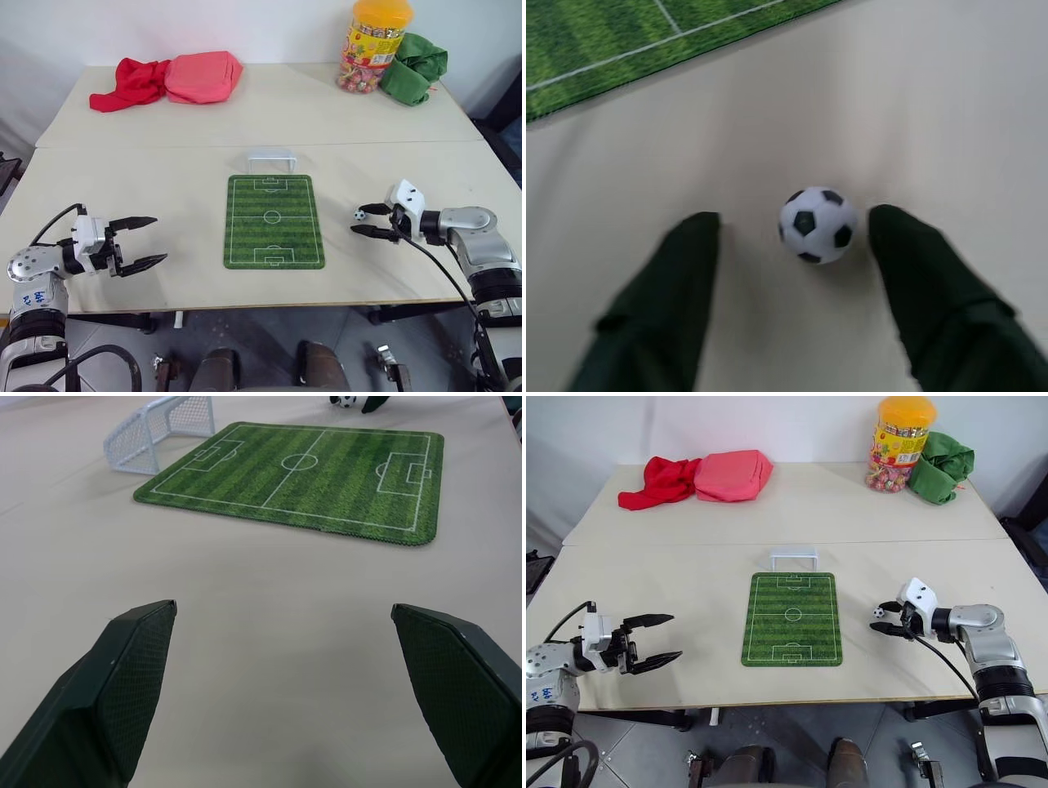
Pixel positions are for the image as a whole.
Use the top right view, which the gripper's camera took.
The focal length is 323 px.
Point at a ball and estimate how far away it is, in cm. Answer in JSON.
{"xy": [817, 225], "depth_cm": 9.3}
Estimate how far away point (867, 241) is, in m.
0.108
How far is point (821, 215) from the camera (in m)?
0.093
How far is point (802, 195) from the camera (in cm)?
9.9
